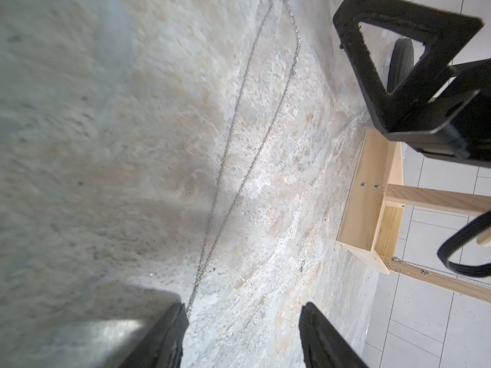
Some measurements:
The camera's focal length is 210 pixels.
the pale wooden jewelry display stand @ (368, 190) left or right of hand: right
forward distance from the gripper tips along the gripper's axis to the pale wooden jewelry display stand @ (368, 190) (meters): 0.165
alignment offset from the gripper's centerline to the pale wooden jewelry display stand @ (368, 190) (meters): right 0.156 / down 0.024
